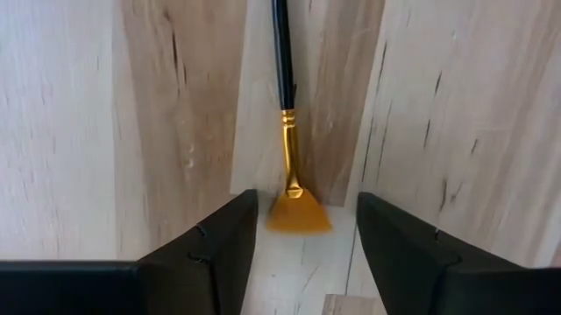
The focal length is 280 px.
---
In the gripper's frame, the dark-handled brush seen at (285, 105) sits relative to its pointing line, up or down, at 4.1cm up.
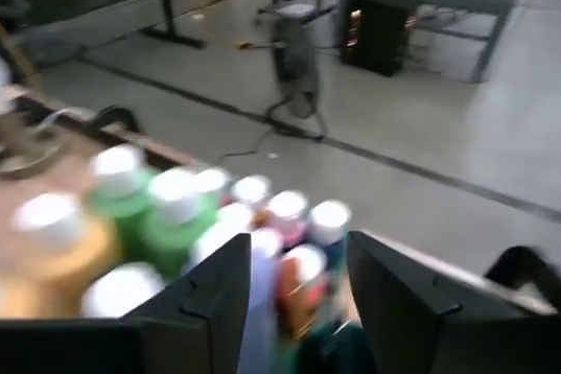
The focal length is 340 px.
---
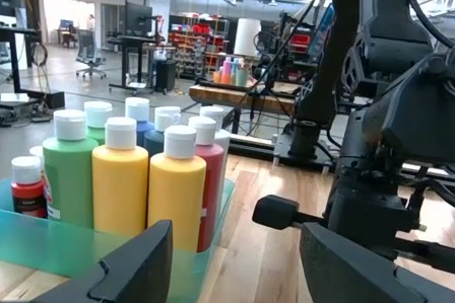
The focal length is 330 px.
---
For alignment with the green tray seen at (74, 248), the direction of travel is left.
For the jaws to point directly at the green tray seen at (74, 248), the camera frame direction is down.
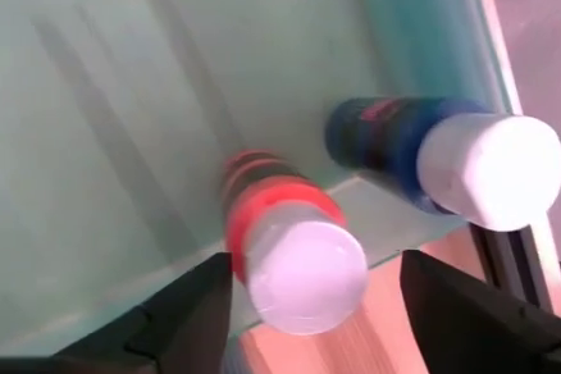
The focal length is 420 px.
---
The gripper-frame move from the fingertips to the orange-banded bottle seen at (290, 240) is 0.9cm left, 1.4cm up and 1.3cm back.
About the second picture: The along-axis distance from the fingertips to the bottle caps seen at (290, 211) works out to 15.3cm.
